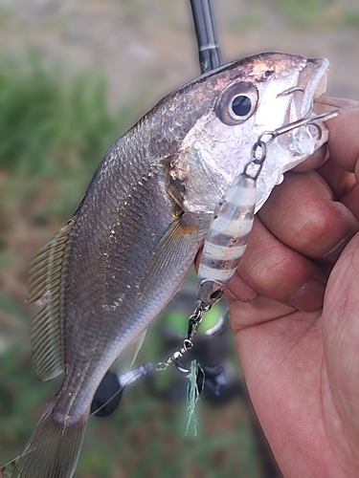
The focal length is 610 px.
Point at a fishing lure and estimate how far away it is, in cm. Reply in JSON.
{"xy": [232, 232], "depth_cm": 16.6}
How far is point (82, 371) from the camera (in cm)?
21.9
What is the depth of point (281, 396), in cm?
20.5
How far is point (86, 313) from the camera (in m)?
0.215
